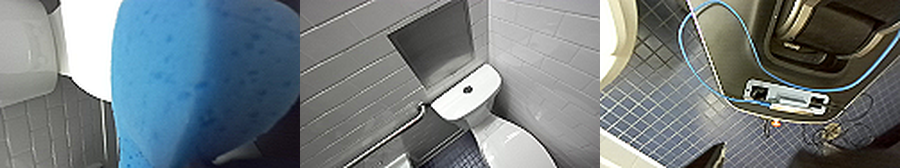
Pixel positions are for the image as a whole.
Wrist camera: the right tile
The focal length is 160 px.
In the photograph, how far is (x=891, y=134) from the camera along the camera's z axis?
1106mm

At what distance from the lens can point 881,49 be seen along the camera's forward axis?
411 mm

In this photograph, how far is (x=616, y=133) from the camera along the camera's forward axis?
0.71m

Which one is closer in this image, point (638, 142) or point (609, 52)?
point (609, 52)

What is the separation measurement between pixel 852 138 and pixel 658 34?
1242 millimetres

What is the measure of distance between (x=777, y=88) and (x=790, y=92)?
34 millimetres

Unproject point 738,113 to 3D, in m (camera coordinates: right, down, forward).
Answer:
(-0.047, 0.125, 0.797)

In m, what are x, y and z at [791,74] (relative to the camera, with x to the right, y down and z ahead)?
(0.105, -0.034, 0.380)

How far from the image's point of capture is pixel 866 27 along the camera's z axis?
278 millimetres

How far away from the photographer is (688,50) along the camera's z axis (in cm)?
64.1

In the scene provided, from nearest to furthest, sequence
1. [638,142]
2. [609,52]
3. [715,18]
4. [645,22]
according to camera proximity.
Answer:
1. [609,52]
2. [715,18]
3. [645,22]
4. [638,142]

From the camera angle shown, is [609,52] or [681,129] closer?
[609,52]

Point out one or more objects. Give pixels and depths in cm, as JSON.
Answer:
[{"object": "blue tile floor", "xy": [658, 111], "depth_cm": 70.8}]

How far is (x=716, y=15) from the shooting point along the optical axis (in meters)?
0.31

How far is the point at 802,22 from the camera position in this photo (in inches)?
10.36

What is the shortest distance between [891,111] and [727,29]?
1.22 metres

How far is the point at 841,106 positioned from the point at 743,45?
318 mm

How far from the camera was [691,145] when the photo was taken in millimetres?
811
